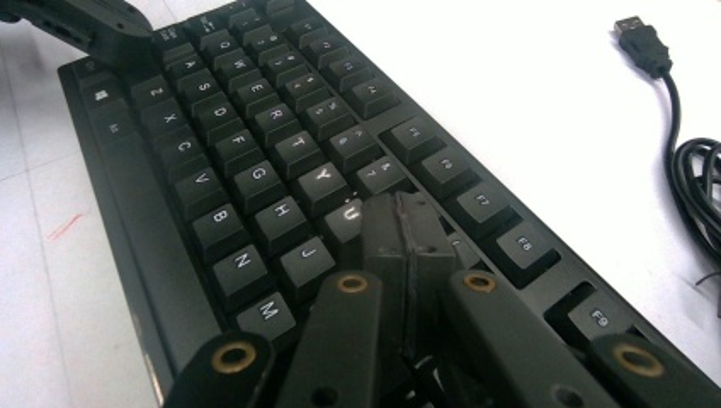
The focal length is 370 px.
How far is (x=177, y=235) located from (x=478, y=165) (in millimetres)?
108

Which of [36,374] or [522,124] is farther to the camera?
[522,124]

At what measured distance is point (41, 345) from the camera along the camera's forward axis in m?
0.122

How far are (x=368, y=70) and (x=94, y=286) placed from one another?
137mm

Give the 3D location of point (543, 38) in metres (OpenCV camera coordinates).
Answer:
(0.105, -0.094, 0.210)

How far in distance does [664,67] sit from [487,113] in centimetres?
9.8

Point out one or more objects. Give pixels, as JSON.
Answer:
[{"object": "coiled keyboard cable", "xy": [698, 186]}]

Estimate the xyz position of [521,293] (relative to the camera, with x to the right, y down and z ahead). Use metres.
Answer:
(0.049, 0.027, 0.111)

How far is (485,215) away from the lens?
0.122 meters

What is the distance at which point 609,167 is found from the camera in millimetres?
162

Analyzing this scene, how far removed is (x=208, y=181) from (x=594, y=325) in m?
0.131

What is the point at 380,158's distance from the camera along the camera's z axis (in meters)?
0.140

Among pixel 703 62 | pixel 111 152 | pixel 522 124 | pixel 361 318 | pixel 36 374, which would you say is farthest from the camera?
pixel 703 62

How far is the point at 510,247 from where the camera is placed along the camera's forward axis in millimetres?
116

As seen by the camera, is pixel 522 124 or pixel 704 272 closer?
pixel 704 272

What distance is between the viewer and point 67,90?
0.556 feet

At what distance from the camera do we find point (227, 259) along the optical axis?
117 mm

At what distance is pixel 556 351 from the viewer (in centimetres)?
5.4
